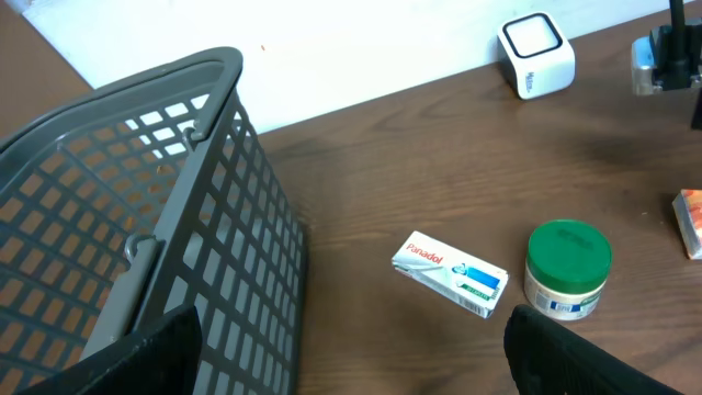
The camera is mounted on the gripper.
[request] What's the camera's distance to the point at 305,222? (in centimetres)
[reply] 54.9 cm, roughly.
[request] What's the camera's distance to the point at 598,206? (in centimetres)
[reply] 42.0 cm, roughly.
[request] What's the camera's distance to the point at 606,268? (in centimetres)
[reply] 29.0 cm, roughly.
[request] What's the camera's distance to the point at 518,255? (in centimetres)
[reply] 41.2 cm, roughly.
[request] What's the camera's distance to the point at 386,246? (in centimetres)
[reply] 47.5 cm, roughly.
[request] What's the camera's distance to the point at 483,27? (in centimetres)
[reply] 62.8 cm, roughly.
